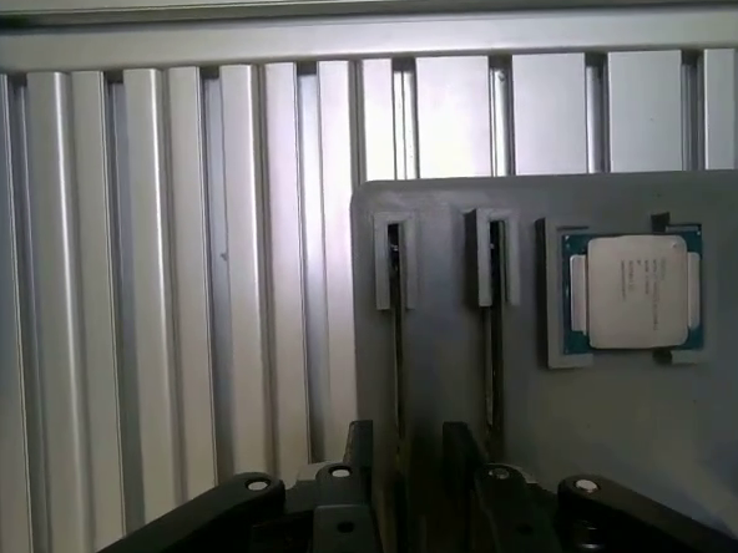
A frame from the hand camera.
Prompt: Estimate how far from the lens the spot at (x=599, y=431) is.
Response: 19 centimeters.

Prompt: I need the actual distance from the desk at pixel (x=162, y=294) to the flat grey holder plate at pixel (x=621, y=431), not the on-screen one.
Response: 20 centimeters.

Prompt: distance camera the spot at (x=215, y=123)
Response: 21 centimeters.

